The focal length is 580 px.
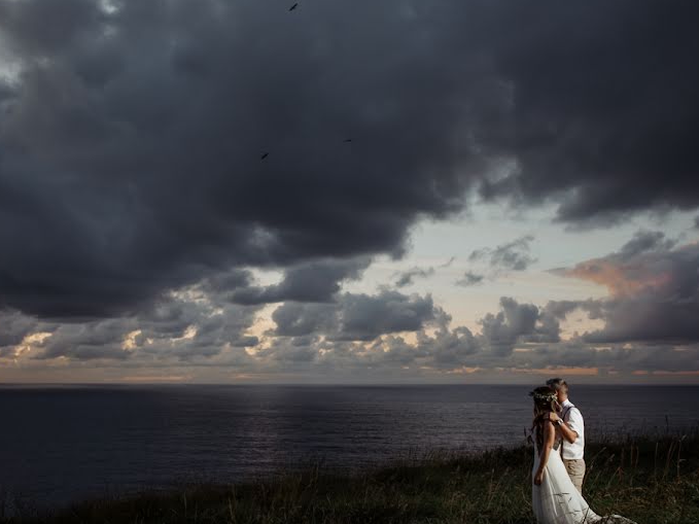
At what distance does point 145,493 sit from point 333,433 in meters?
47.4

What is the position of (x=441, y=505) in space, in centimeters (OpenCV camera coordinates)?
(187, 500, 1201)

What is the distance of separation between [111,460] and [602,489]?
52.9 m

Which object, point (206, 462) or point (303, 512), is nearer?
point (303, 512)

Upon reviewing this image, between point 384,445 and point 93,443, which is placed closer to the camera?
point 384,445

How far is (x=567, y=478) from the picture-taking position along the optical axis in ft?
32.7

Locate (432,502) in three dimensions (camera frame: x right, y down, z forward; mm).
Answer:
(1778, 5170, 12571)

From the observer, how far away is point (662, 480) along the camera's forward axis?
1318 cm

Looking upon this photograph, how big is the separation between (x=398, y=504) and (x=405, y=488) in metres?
4.46

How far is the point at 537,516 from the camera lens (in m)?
10.1

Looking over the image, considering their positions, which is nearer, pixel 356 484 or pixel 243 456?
pixel 356 484

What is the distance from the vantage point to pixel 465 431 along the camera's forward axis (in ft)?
253

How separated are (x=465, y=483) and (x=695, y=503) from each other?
6.20m

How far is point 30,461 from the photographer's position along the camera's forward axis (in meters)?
56.6

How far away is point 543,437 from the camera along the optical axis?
10432 mm

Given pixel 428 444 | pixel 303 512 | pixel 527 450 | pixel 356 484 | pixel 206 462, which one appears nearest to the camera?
pixel 303 512

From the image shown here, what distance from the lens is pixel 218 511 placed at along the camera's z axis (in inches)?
598

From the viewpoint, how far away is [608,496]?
474 inches

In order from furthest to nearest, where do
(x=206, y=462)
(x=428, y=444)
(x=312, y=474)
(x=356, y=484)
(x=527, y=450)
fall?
(x=428, y=444), (x=206, y=462), (x=527, y=450), (x=312, y=474), (x=356, y=484)

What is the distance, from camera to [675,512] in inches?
385

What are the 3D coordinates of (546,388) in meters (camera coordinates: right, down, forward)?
(3.55, 2.30, 10.62)

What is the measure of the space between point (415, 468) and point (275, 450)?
126ft

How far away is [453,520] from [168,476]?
131ft
